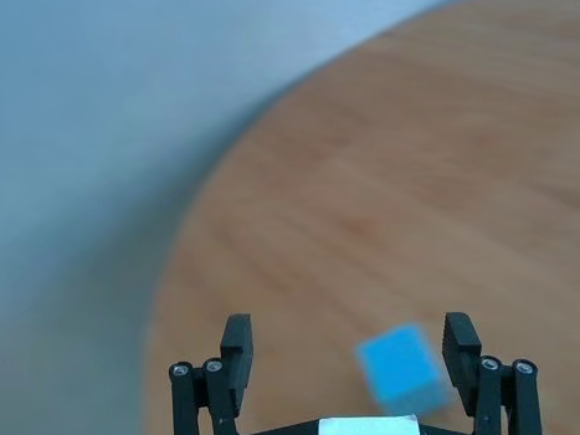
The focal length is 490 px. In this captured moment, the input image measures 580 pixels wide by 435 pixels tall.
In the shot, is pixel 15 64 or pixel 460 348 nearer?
pixel 460 348

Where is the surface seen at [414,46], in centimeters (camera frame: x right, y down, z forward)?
(11.8, -16.2, 44.9)

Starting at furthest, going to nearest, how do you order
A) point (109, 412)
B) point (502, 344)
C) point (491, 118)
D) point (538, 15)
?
point (109, 412) > point (538, 15) > point (491, 118) > point (502, 344)

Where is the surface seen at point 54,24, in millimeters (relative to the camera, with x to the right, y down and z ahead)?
(-182, -149, 379)

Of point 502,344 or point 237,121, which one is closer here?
point 502,344

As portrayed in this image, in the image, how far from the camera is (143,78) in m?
0.429

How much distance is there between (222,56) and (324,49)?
10.3 centimetres

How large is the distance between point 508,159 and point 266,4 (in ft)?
0.827

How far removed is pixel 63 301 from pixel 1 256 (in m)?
0.085

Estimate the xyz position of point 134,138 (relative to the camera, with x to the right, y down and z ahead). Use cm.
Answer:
(-14.4, -7.4, 46.0)

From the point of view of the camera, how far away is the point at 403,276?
0.289 metres

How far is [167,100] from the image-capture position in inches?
17.66

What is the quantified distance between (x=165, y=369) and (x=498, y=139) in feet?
0.880

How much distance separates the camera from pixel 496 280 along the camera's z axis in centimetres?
26.6

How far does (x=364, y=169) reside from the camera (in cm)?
36.2

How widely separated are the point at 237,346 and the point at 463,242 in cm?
18.2

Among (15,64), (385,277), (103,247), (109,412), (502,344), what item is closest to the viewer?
(502,344)

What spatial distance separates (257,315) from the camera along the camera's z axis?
30.8 cm

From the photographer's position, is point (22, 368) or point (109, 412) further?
point (109, 412)

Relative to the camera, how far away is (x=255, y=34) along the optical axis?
442 millimetres

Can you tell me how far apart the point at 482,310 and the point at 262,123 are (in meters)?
0.268

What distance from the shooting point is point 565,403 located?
21.5 centimetres

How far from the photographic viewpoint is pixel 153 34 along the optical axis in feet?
1.343
